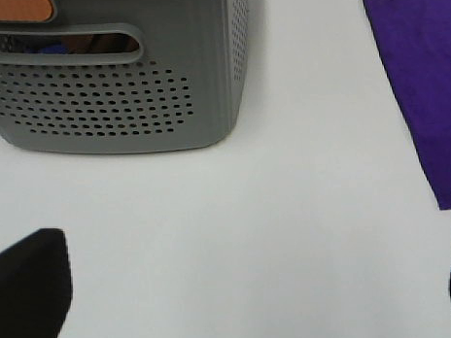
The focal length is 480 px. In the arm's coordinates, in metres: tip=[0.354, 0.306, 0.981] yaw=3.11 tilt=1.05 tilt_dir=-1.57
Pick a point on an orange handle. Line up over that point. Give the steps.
Orange handle: at (0, 2)
Going straight down, the gripper lands: below the picture
Error right in the picture ≈ -0.169 m
Error up in the picture ≈ 0.210 m
Picture right, in the arm's axes = (cos(yaw), sin(yaw)) = (cos(3.11), sin(3.11)) = (-1.000, 0.032)
Picture up, in the arm's axes = (-sin(yaw), cos(yaw)) = (-0.032, -1.000)
Move = error right * picture right + error up * picture up = -0.169 * (-1.000, 0.032) + 0.210 * (-0.032, -1.000) = (0.162, -0.215) m
Target = tip + move = (0.354, 0.306) + (0.162, -0.215) = (0.516, 0.091) m
Length of the move = sqrt(0.162^2 + (-0.215)^2) = 0.269 m
Lined up before moving (within 0.02 m)? 0.269 >= 0.02, so no
